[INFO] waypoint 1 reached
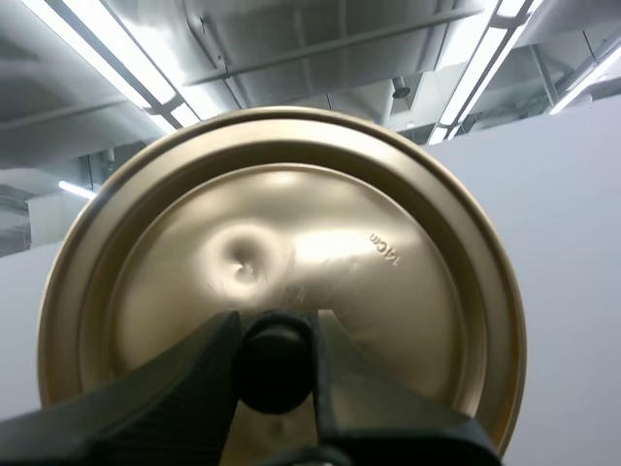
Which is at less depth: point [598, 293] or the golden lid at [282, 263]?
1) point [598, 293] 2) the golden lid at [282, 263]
2
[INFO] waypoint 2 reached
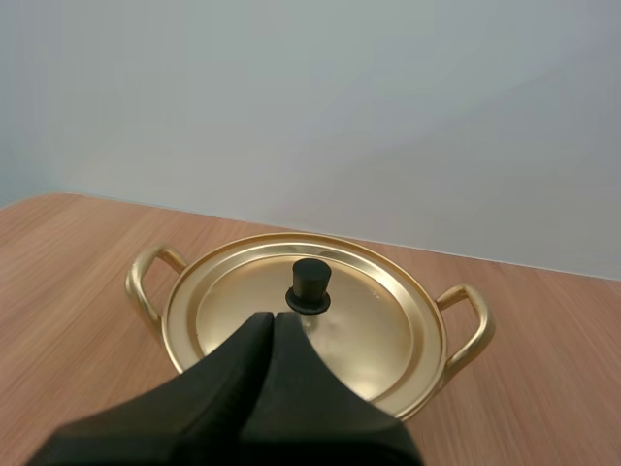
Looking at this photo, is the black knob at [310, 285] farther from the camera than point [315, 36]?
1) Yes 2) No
2
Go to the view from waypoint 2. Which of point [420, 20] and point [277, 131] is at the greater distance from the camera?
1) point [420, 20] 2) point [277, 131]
2
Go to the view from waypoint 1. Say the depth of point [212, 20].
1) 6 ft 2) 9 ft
1
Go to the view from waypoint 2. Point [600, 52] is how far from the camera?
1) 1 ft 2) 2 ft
1
